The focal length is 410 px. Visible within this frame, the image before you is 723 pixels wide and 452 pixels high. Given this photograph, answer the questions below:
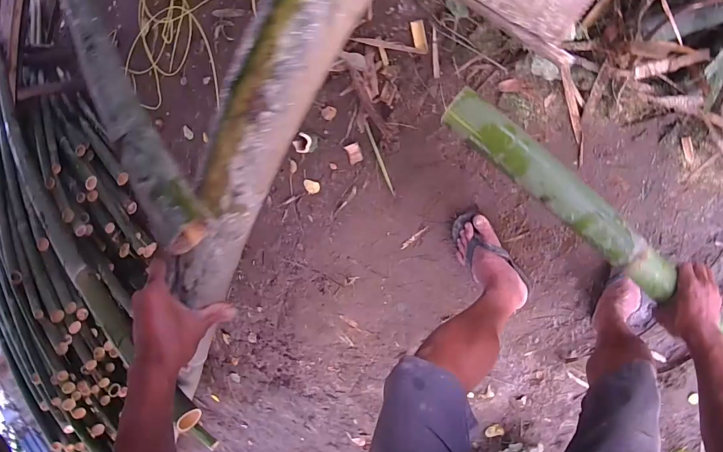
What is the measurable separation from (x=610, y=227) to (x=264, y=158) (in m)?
0.422

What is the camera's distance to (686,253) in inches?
25.38

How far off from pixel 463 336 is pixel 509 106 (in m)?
0.449

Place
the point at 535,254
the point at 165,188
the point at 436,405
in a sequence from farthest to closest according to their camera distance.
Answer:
the point at 535,254, the point at 436,405, the point at 165,188

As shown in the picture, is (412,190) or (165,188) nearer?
(165,188)

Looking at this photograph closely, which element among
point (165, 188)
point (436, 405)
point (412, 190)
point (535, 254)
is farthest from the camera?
point (412, 190)

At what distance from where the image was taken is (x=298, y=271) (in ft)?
3.832

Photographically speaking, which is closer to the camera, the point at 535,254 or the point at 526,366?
the point at 535,254

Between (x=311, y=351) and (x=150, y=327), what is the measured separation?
916 mm

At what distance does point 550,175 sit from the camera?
458 millimetres

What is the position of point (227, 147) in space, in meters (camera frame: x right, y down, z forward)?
(-0.096, -0.051, 0.272)

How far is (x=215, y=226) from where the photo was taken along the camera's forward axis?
0.325m

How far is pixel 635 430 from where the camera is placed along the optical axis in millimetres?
351

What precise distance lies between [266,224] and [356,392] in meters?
0.571

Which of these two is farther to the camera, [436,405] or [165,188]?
[436,405]

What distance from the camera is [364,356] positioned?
1151 mm

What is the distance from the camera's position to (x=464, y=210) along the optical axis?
87.0 cm

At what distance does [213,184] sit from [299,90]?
10.7cm

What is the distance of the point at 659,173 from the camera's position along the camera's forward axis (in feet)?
2.033

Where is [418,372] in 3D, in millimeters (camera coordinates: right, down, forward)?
(71, 205, 535)

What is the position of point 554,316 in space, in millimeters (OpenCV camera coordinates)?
(438, 225, 859)

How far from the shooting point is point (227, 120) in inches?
10.19

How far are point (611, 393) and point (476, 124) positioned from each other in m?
0.391
